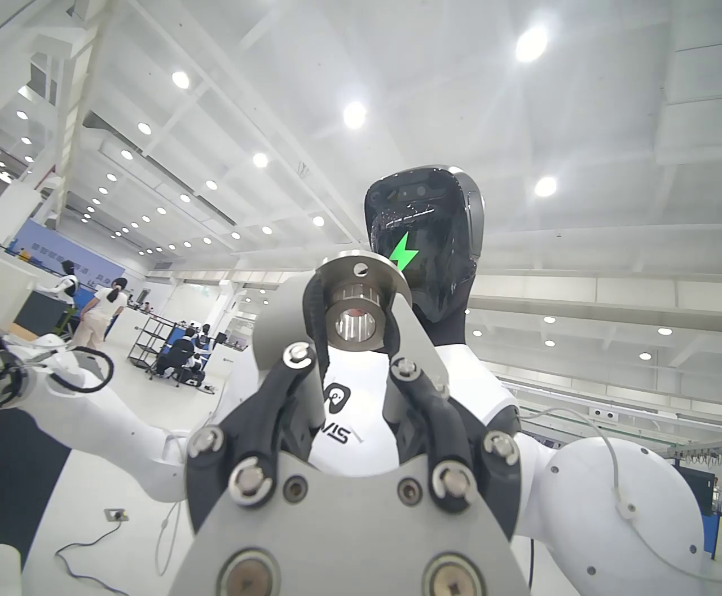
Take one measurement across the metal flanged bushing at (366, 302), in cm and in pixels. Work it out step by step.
True size ≈ 5.0 cm
Endpoints: (358, 250), (374, 348)
Apparent size = √((374 - 358)² + (348 - 250)²) = 99 px
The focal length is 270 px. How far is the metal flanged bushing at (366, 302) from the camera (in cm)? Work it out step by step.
Distance from the camera = focal length × true size / apparent size = 270 × 5.0 / 99 = 13.6 cm
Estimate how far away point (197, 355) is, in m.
5.377
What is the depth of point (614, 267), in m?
4.865
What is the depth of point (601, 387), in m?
5.995
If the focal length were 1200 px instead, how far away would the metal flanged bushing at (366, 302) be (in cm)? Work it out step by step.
Distance from the camera = focal length × true size / apparent size = 1200 × 5.0 / 99 = 60.6 cm
